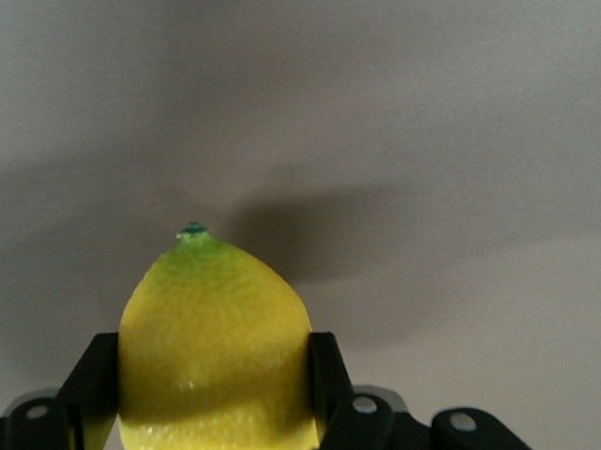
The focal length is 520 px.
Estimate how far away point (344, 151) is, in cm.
17.0
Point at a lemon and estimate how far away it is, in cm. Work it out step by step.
Position in the image: (214, 328)
Endpoints: (118, 353), (305, 353)
Apparent size = 305 - 118 = 187 px
Actual size: about 5.0 cm
Depth = focal length * actual size / apparent size = 520 * 5.0 / 187 = 13.9 cm
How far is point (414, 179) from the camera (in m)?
0.174
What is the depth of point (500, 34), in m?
0.148
